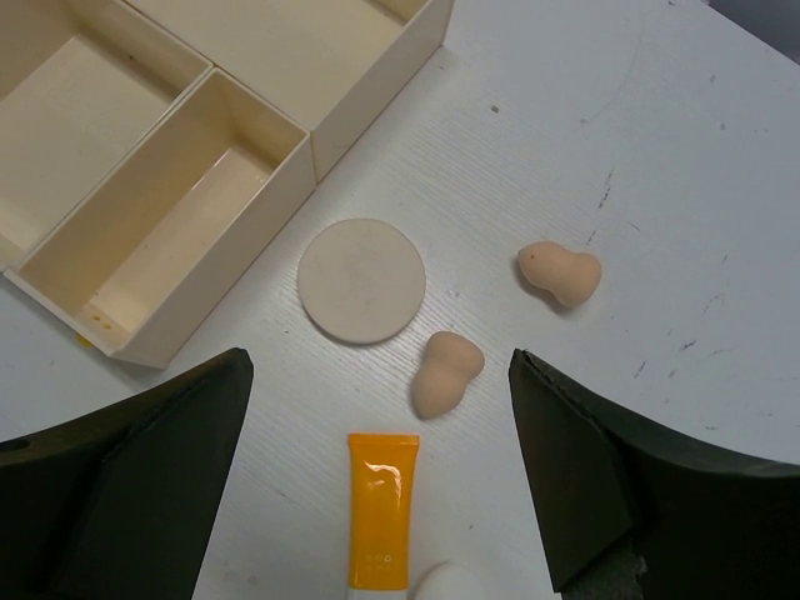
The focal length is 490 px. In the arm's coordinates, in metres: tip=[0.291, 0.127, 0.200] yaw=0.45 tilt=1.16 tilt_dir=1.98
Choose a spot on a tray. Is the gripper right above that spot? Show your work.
Tray: at (375, 101)
Going straight down, the gripper lands at: (364, 406)
Offset right in the picture ≈ 0.003 m
Offset up in the picture ≈ 0.213 m
Picture right, in the arm's axes = (cos(yaw), sin(yaw)) = (cos(0.45), sin(0.45)) = (0.900, 0.435)
Picture up, in the arm's axes = (-sin(yaw), cos(yaw)) = (-0.435, 0.900)
Move = offset right × picture right + offset up × picture up = 0.003 × (0.900, 0.435) + 0.213 × (-0.435, 0.900) = (-0.090, 0.193) m
Target = tip + move = (0.291, 0.127) + (-0.090, 0.193) = (0.201, 0.320) m
Distance to move = √((-0.090)² + 0.193²) = 0.213 m
Lined up (within 0.02 m)? 0.213 ≥ 0.02, so no
